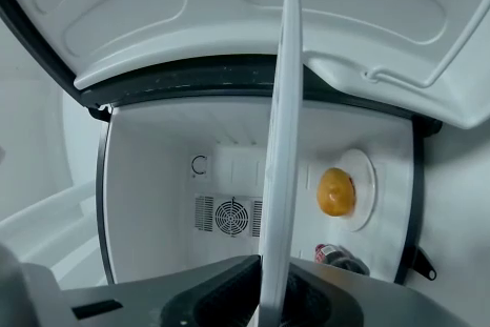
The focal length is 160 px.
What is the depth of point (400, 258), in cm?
15.4
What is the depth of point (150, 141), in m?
0.254
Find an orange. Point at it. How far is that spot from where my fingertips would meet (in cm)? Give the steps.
Where the fingertips would meet: at (256, 253), depth ≈ 10.7 cm
Orange: at (335, 190), depth ≈ 25.7 cm
Forward = object depth - fingertip depth = 25.7 - 10.7 = 15.0 cm
Right of the fingertips ≈ 12.5 cm
Down from the fingertips ≈ -3.3 cm
Distance = √(forward² + right² + down²) = √(15.0² + 12.5² + (-3.3)²) = 19.8 cm
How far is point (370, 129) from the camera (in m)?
0.191
